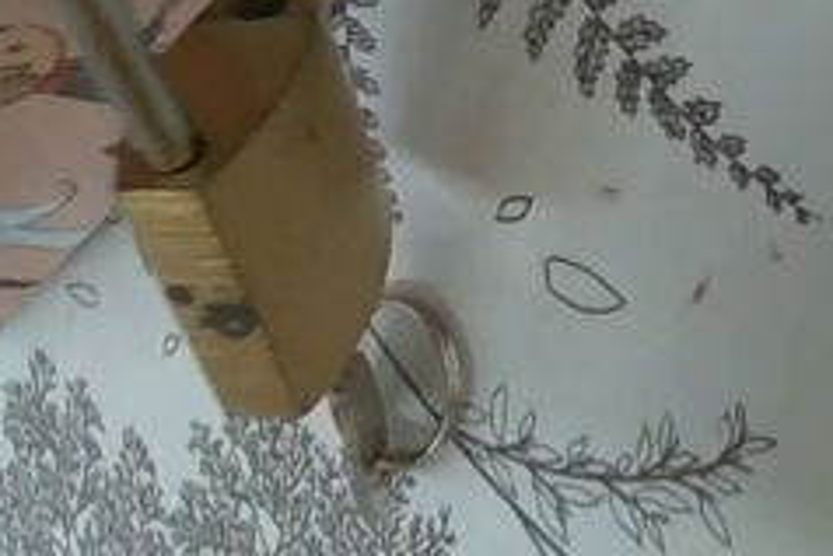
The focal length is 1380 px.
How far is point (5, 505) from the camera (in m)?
0.19
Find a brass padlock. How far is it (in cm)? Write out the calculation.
Position in the image: (264, 236)
Edge pixels: (191, 26), (329, 389)
Span in the image = √((329 − 191)² + (389 − 26)²) = 388 px
Actual span ≈ 3.0 cm
Depth = focal length × actual span ÷ span in the image = 1380 × 3.0 ÷ 388 = 10.7 cm
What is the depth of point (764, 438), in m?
0.10
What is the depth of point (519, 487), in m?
0.12
